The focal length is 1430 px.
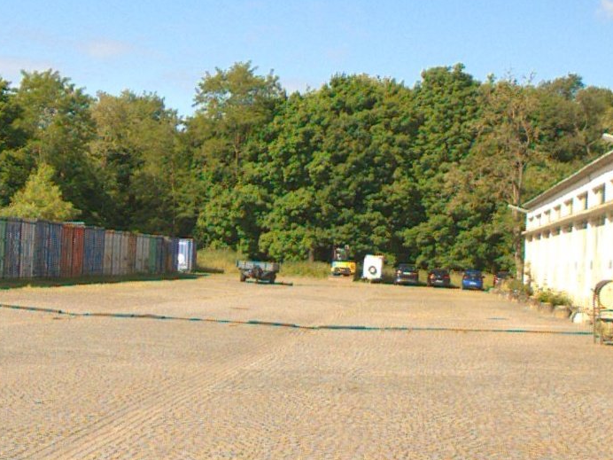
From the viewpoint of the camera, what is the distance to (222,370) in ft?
68.2

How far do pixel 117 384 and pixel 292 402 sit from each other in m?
2.56

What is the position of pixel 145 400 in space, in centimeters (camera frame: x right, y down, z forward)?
(-178, 180, 1580)

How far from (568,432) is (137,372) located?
23.1 feet

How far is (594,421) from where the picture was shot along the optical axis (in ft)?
49.3

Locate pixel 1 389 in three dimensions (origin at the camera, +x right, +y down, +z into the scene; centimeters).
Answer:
(-338, 168, 1561)

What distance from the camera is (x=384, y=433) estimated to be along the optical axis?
522 inches

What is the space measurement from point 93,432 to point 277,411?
8.72 feet

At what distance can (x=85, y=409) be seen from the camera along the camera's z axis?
14.4 m

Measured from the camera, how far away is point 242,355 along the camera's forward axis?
24254mm

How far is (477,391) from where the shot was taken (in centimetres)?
1799

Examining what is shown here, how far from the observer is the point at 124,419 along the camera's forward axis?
46.1 feet

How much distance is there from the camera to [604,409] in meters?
16.2

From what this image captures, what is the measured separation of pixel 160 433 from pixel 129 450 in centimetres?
122

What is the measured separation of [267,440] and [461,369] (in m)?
10.0

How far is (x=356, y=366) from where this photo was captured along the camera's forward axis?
73.1ft

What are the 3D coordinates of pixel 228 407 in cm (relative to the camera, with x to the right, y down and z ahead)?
(-83, 180, 1522)

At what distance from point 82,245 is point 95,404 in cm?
5808
